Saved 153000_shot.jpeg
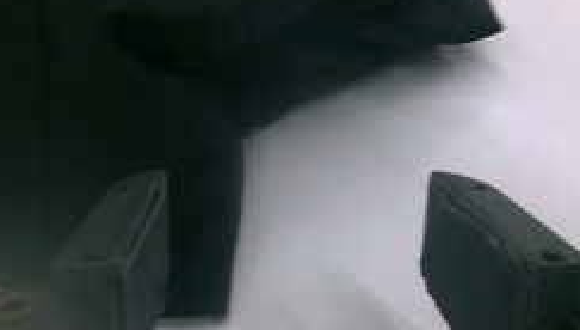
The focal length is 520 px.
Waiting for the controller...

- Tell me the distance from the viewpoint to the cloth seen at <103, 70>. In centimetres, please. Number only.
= 14
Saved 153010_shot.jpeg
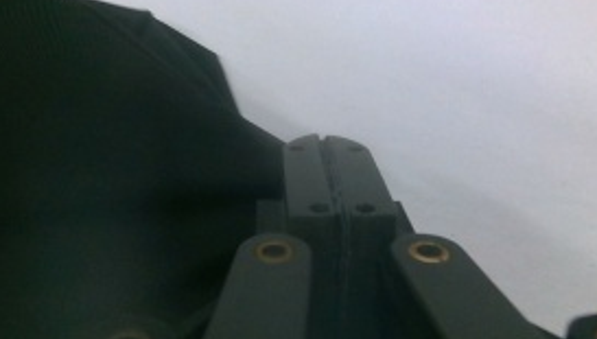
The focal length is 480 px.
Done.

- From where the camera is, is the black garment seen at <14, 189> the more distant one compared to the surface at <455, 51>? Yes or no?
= No.
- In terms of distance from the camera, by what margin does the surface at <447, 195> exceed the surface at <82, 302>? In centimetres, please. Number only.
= 4
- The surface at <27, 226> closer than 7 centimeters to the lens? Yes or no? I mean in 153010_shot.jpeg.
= No.
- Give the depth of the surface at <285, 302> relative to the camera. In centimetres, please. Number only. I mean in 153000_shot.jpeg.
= 13
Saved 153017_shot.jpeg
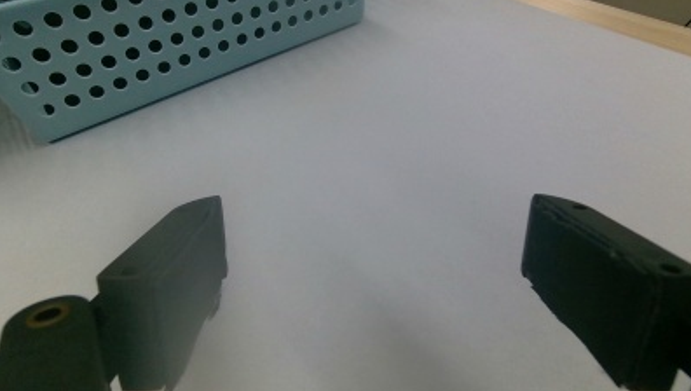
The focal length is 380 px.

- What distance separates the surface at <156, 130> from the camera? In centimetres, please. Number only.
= 25
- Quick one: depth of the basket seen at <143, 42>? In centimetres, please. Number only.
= 24
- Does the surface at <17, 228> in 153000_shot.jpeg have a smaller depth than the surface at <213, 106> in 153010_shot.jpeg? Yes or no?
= Yes.
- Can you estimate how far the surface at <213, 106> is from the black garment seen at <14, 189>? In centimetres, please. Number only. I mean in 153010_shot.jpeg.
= 7
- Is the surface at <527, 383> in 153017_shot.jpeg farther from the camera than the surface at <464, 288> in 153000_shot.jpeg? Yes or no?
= Yes.
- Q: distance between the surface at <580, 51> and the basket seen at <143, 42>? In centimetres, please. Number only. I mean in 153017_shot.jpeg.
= 31
